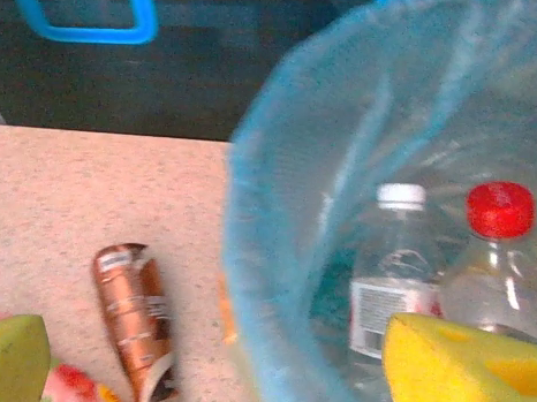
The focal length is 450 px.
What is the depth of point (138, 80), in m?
0.491
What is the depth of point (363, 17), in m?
0.221
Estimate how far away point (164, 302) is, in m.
0.406
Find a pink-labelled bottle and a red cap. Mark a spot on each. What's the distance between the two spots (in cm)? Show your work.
Pink-labelled bottle: pixel (504, 288), depth: about 23.6 cm
Red cap: pixel (501, 207), depth: about 22.2 cm
Offset in the image plane: about 4.5 cm
Depth offset = 23.6 - 22.2 = 1.4 cm
Total distance = sqrt(offset in the image plane^2 + depth offset^2) = sqrt(4.5^2 + 1.4^2) = 4.7 cm
